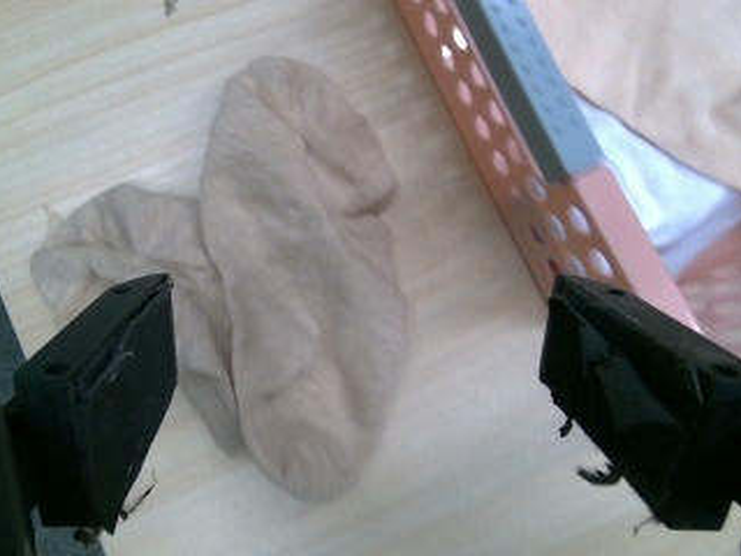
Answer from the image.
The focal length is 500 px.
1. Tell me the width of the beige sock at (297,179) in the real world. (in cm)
7.1 cm
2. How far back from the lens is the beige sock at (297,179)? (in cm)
21.3 cm
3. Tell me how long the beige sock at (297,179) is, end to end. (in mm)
183 mm
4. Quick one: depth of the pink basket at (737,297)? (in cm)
16.6 cm
